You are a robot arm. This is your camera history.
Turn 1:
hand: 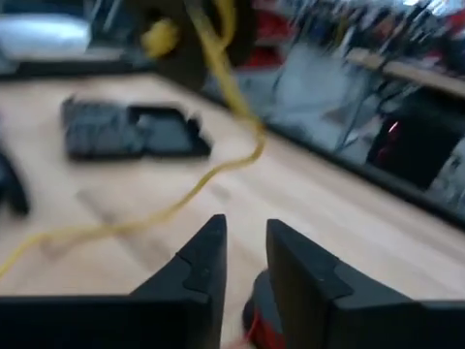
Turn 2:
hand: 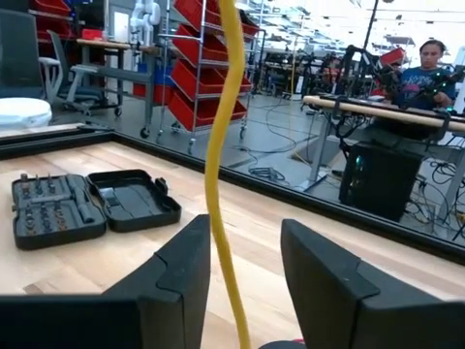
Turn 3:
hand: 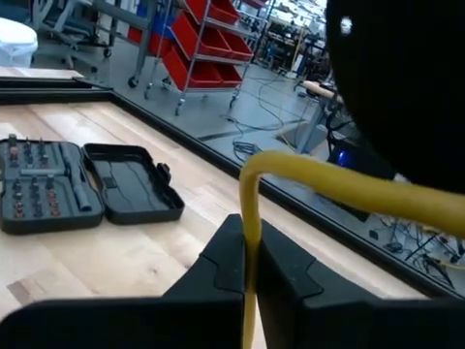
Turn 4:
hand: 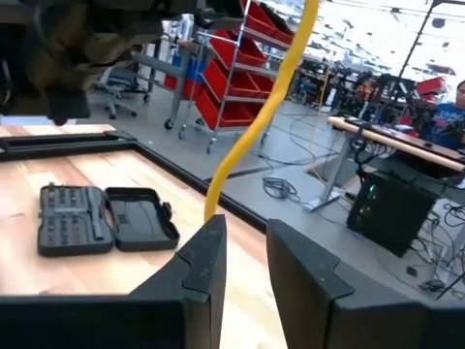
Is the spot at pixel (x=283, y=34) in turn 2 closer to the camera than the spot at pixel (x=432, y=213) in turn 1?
No
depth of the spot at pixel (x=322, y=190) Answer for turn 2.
2808 mm
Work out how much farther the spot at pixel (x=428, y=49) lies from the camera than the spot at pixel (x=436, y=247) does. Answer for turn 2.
2536 mm
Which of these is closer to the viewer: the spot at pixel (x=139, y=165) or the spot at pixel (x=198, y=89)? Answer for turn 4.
The spot at pixel (x=139, y=165)
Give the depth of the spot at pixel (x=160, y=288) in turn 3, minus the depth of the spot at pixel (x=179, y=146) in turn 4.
-3005 mm
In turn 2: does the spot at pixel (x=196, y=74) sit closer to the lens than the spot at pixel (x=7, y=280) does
No
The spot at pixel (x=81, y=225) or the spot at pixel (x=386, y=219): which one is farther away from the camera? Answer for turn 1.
The spot at pixel (x=386, y=219)
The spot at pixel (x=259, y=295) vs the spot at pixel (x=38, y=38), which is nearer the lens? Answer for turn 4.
The spot at pixel (x=38, y=38)
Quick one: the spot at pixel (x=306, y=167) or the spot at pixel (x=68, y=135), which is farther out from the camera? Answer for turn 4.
The spot at pixel (x=306, y=167)
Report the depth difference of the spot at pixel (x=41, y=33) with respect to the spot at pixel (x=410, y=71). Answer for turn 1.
-720 mm
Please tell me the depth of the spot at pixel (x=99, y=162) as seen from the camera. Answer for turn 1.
367 mm
